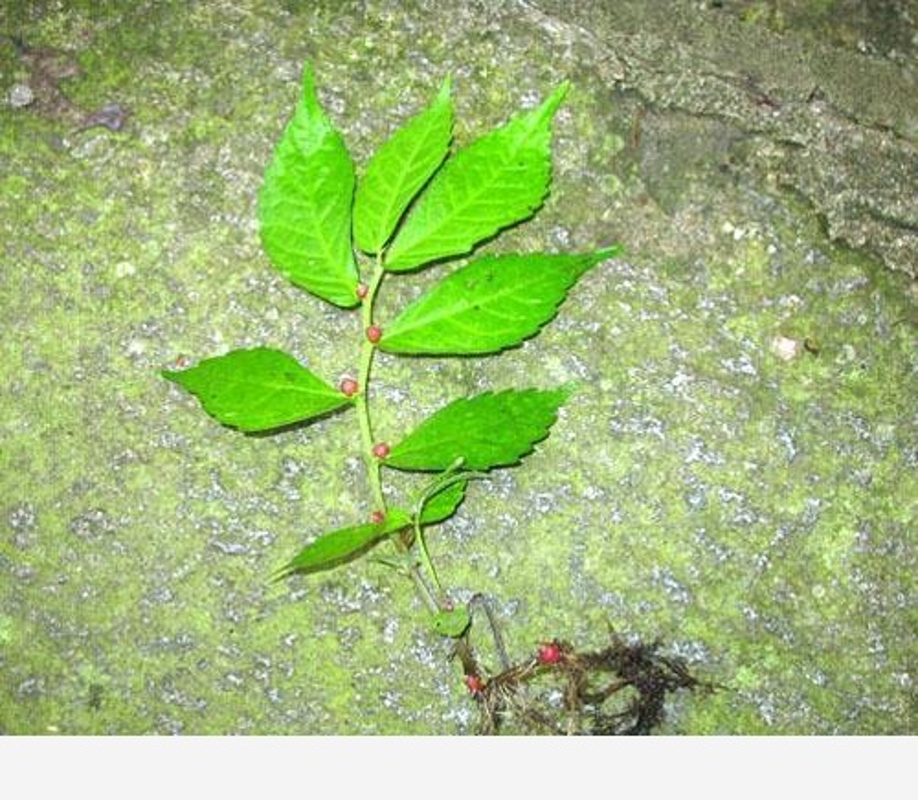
How far away from the viewer does the dried root at 584,690 sit (centimetres)? Number only. Answer: 52.4
dist the dried root at 584,690 to pixel 0,118 (centimetres)? Number only. Answer: 25.4
100 cm: is the plant stem at 366,432 farther than that from the camera? Answer: no
The small leaf at 311,204 — depth (centimetres)? Number only. Answer: 51.0
